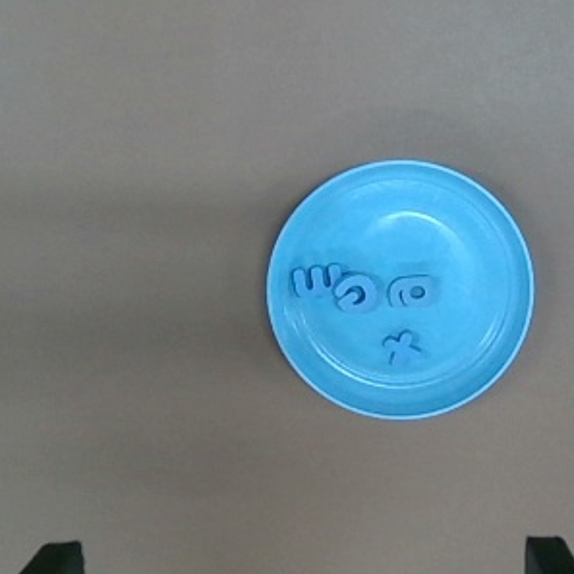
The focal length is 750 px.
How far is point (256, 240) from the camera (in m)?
0.578
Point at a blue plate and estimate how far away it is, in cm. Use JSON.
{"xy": [399, 267], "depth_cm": 57.3}
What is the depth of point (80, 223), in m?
0.582
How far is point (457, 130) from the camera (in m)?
0.554
